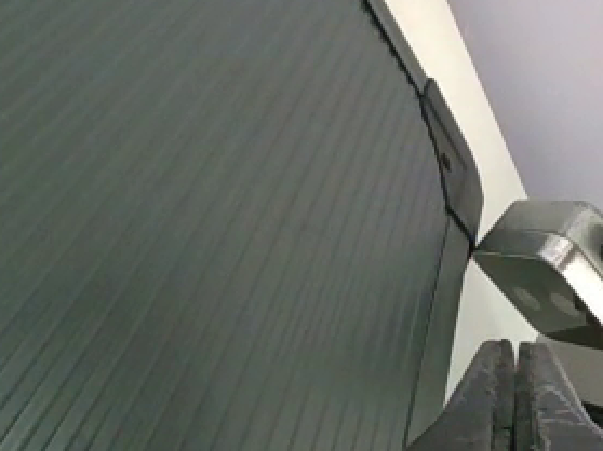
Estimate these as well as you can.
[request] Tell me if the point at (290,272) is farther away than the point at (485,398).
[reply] Yes
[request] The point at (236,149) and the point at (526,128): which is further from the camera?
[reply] The point at (526,128)
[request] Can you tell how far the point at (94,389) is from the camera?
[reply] Roughly 24.2 cm
